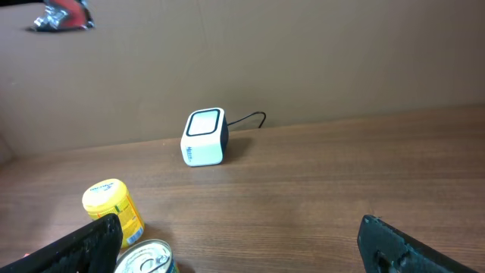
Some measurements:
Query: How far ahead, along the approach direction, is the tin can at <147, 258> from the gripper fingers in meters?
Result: 0.134 m.
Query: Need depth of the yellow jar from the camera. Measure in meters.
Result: 0.331 m.
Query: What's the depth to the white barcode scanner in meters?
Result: 0.526 m.
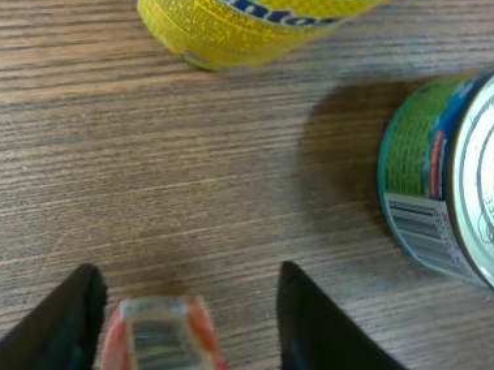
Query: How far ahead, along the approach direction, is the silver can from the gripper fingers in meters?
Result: 0.033 m.
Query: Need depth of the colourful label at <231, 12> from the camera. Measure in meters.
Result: 0.084 m.
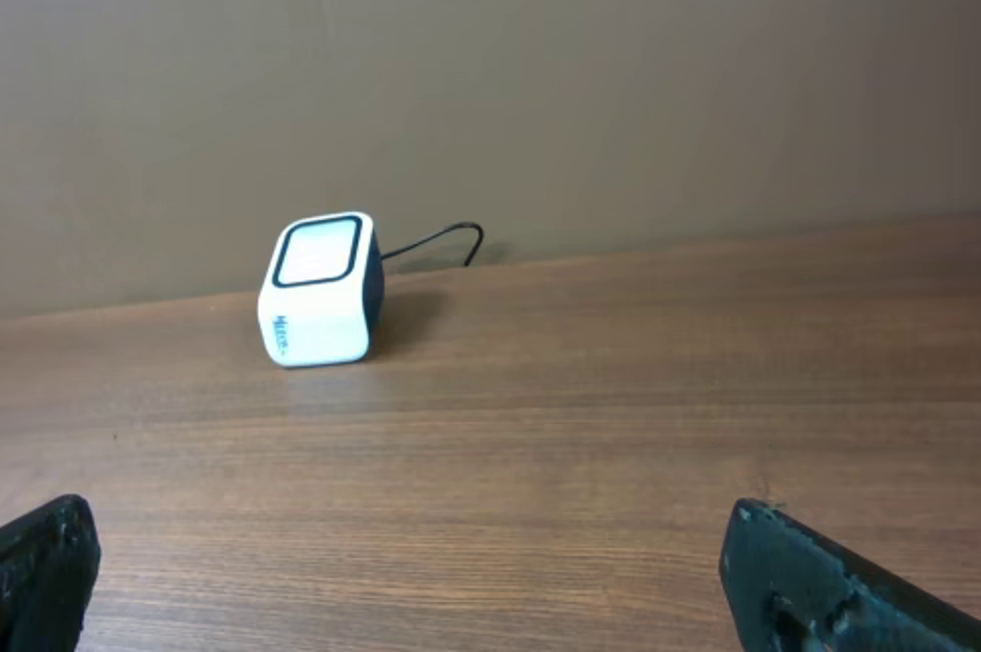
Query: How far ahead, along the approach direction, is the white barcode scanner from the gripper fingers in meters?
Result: 0.408 m.
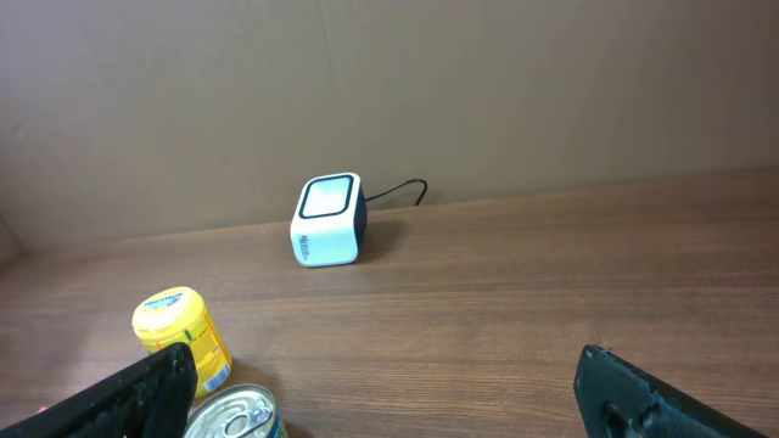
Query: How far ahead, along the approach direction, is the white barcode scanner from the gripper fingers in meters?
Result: 0.409 m.
